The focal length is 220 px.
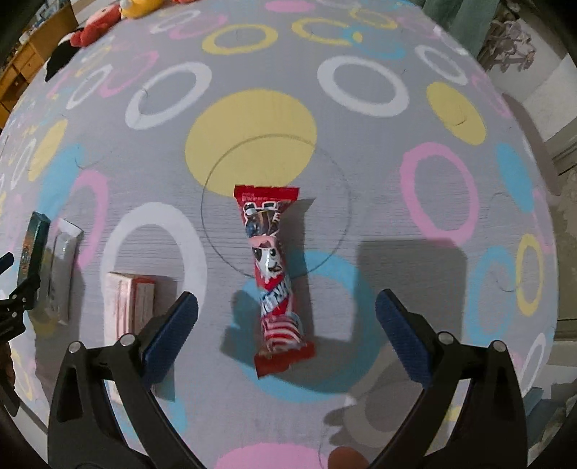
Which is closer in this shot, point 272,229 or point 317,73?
point 272,229

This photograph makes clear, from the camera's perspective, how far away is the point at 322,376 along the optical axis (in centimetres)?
12.8

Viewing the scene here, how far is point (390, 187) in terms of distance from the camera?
0.161 meters

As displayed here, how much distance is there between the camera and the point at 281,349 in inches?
4.61

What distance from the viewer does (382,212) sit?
0.156 m

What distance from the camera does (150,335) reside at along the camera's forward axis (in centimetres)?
6.7

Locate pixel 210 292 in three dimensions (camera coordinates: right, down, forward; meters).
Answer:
(-0.053, 0.041, 0.140)

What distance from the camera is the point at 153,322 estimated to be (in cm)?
7.5

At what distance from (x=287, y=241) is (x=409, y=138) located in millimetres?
150

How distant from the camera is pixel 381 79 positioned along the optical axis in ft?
0.637

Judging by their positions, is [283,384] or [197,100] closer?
[283,384]

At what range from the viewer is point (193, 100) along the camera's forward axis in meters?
0.177

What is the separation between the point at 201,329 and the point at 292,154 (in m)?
0.145

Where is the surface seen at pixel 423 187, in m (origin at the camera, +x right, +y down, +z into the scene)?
(0.116, -0.038, 0.163)

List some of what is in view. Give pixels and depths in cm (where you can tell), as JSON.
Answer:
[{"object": "red snack wrapper", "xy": [272, 277], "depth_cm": 11.7}, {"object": "curtain", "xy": [462, 18]}, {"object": "carton", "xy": [130, 302], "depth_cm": 10.6}]

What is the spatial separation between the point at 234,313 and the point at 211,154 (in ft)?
0.396

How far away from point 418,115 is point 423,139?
0.033 metres
